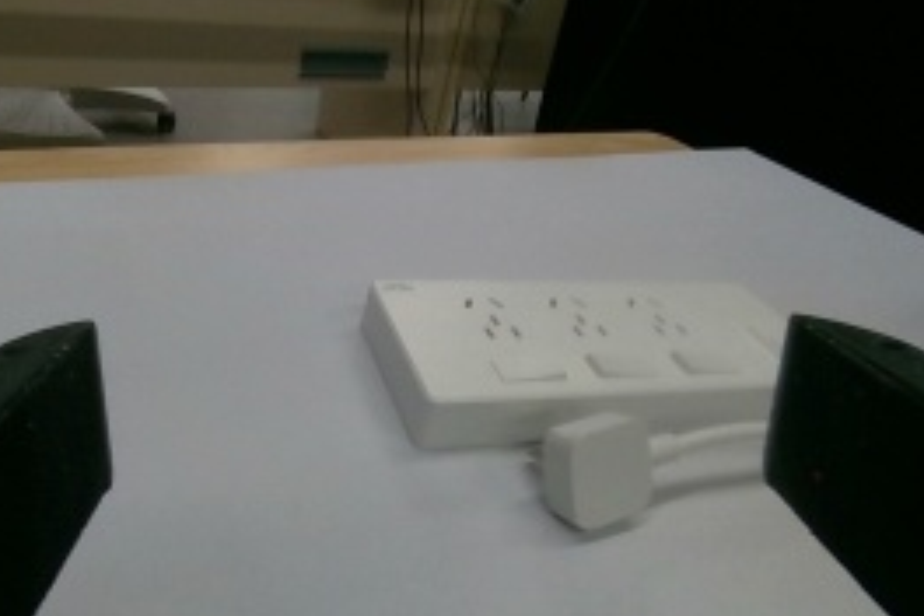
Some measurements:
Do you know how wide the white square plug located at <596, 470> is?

Somewhere near 4.2 centimetres.

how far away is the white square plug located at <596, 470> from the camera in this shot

26.3 centimetres, roughly.

